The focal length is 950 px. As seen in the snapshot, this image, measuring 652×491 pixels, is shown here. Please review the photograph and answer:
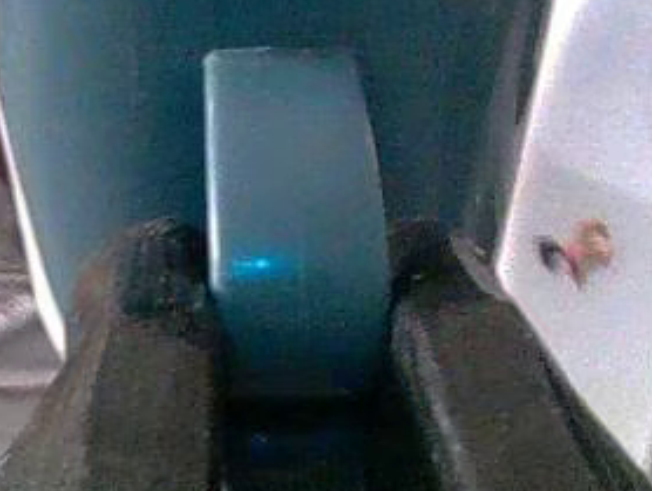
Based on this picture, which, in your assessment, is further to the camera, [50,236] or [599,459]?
[50,236]

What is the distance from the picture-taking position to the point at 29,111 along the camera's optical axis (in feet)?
0.370

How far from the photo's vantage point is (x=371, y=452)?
0.272ft

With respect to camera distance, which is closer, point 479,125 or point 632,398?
point 479,125

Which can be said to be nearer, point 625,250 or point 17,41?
point 17,41

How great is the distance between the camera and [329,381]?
0.261 feet

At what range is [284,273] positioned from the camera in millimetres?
77

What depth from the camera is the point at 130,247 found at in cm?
8.4

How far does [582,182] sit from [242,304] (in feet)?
0.976

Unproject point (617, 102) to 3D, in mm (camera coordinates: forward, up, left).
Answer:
(376, 55, -110)

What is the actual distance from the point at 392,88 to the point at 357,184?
2.3 cm

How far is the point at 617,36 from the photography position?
0.390 meters

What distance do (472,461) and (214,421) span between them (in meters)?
0.018

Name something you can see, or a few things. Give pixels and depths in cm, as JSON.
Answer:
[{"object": "blue mug", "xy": [270, 8], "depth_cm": 9.2}]

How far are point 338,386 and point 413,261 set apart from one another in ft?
0.044

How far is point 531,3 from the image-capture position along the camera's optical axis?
115 mm

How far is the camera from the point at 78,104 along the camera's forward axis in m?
0.105

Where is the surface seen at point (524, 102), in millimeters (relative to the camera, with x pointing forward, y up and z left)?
(130, 19, -26)
